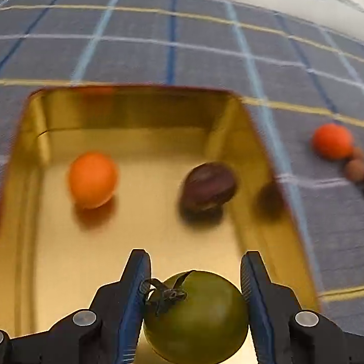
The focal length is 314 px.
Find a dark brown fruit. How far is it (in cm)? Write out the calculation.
Location: (207, 187)
Opposite edges: (181, 196), (234, 177)
Size in the image = sqrt((234 - 181)**2 + (196 - 177)**2) = 56 px
True size ~ 4.1 cm
Depth = focal length * true size / size in the image = 314 * 4.1 / 56 = 23.0 cm
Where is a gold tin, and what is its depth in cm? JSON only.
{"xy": [40, 220], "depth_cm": 20.5}
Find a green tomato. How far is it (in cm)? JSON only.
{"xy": [197, 319], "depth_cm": 9.3}
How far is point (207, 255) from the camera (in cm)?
21.8
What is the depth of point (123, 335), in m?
0.075
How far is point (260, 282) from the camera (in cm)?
9.6
